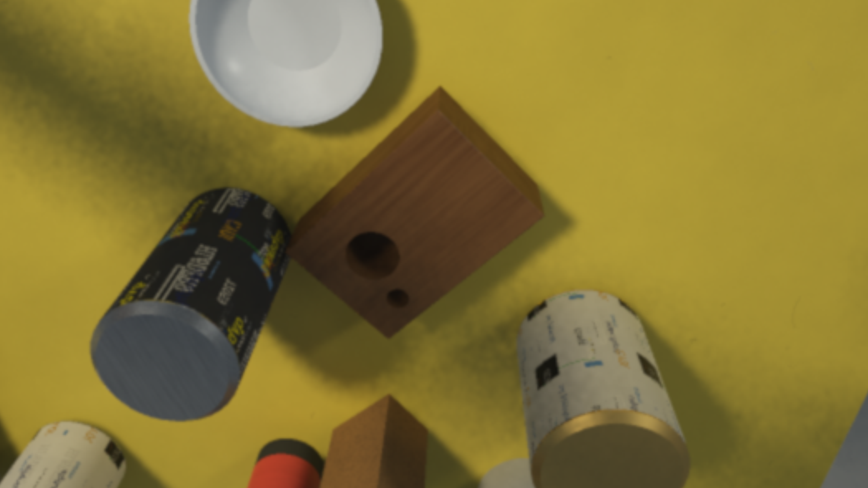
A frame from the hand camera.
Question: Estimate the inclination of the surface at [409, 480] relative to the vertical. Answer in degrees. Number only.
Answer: 0

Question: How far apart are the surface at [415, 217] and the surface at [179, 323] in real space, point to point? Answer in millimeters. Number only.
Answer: 126

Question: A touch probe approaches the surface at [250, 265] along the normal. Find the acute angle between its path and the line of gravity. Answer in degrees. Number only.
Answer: 90

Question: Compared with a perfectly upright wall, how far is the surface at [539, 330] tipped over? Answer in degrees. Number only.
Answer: 0

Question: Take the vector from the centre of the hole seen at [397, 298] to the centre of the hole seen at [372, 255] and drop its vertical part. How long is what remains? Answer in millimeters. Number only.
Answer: 29

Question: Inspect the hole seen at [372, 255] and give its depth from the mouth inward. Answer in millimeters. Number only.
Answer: 30

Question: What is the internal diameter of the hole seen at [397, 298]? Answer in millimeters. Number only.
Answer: 12

